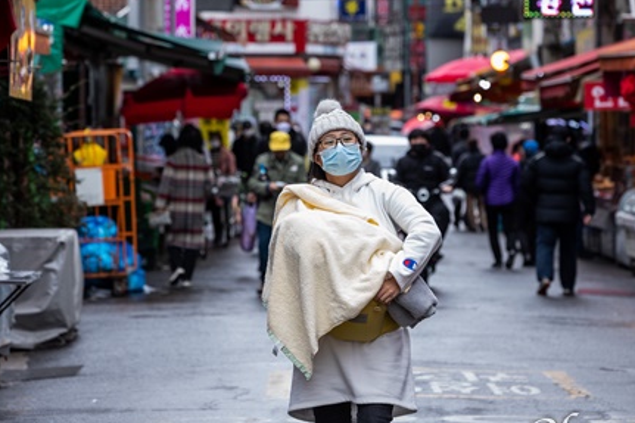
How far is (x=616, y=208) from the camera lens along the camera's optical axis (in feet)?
75.9

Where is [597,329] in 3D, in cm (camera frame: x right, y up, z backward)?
(261, -110, -1513)

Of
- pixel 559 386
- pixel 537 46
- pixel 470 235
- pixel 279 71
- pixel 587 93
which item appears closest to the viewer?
pixel 559 386

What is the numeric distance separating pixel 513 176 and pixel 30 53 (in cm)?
1391

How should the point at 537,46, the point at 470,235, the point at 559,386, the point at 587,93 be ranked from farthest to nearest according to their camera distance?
the point at 537,46, the point at 470,235, the point at 587,93, the point at 559,386

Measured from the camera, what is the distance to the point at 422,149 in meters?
18.7

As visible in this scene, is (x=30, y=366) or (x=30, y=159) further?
(x=30, y=159)

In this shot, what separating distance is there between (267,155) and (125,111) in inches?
294

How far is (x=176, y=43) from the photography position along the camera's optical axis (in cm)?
2112

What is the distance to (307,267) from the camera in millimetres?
6590

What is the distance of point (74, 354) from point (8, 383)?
1.63 m

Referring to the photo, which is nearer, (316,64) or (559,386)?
(559,386)

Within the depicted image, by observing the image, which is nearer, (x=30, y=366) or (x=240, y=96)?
(x=30, y=366)

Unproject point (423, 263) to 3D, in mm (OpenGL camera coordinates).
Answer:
(428, -208, -6538)

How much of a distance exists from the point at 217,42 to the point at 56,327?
31.8 feet

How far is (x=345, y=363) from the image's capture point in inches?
262

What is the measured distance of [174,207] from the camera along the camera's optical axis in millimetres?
19098

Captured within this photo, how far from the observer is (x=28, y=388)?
11516 mm

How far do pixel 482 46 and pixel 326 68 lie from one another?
460 inches

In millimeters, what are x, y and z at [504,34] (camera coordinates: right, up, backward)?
(6345, 5995, -54894)

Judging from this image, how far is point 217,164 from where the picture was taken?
26.4 metres

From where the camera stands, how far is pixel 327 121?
22.7ft

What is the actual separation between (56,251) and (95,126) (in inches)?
445
